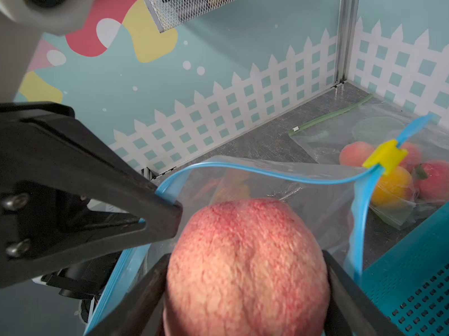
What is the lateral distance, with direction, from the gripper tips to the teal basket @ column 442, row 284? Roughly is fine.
29 centimetres to the right

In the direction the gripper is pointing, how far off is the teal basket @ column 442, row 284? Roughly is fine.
11 centimetres

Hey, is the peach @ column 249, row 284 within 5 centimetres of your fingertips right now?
yes

